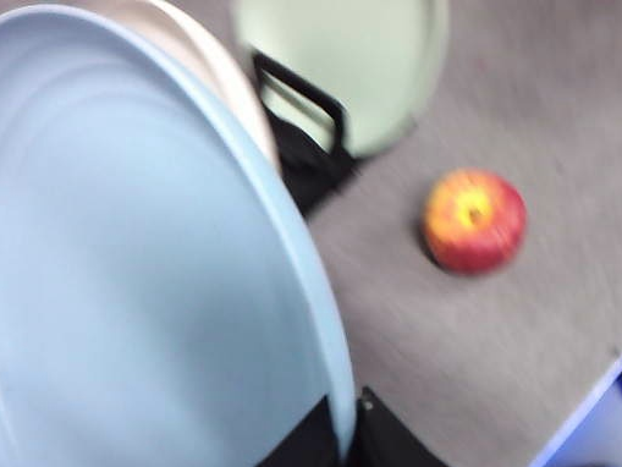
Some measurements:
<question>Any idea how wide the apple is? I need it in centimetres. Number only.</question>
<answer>7.4</answer>
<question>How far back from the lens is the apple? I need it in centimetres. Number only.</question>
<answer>40.6</answer>
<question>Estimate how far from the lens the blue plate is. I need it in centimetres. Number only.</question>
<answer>17.6</answer>
